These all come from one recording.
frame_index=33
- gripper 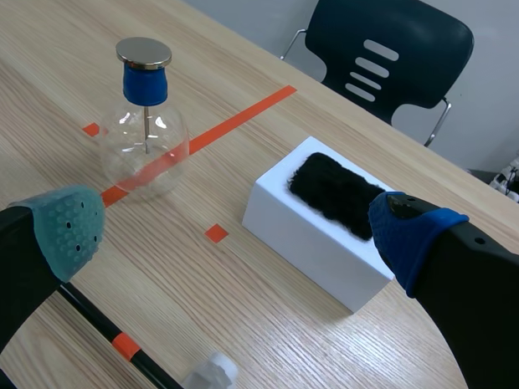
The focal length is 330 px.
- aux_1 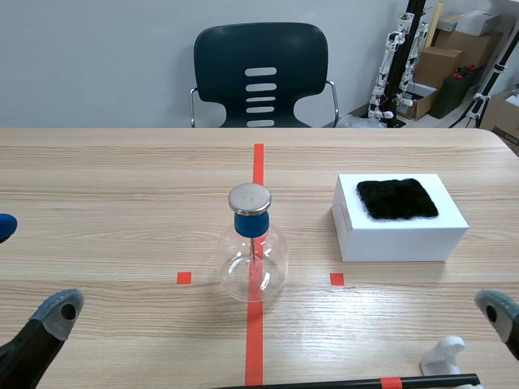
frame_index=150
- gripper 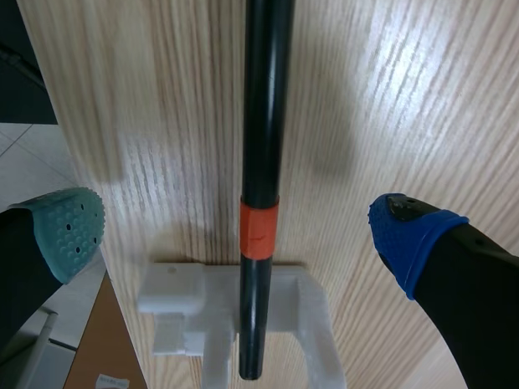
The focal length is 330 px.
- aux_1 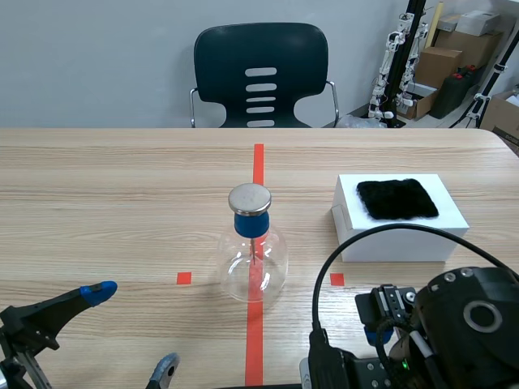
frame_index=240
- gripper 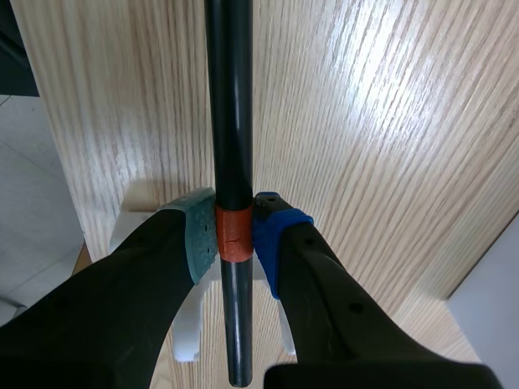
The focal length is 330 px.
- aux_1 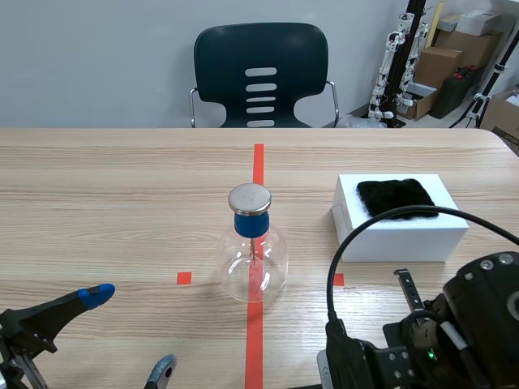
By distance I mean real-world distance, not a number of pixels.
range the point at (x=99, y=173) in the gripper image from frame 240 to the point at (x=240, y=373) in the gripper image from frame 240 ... 106 mm.
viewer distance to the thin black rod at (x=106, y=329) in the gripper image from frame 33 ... 257 mm.
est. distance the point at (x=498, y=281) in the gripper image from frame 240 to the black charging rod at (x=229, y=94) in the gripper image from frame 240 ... 204 mm.
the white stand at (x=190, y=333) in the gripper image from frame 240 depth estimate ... 124 mm.
